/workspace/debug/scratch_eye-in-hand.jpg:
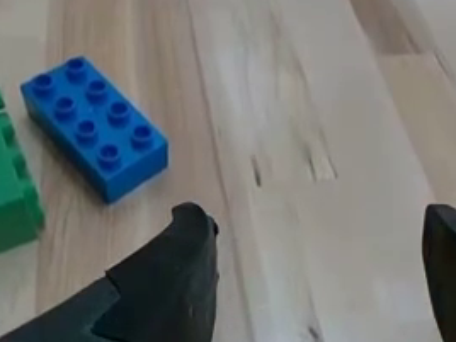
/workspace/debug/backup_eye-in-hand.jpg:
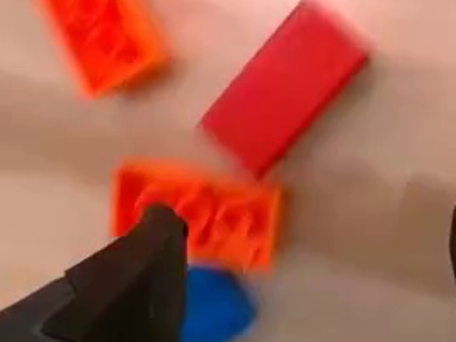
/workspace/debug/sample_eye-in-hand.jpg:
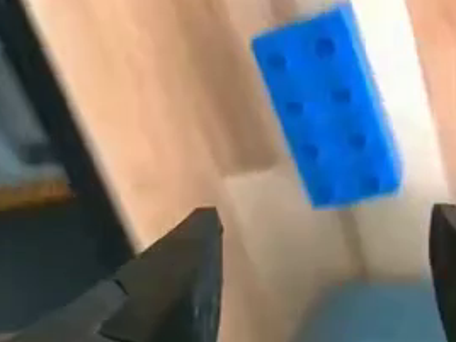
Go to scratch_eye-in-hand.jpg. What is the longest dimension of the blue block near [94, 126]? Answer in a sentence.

I make the blue block near [94, 126] about 6.8cm.

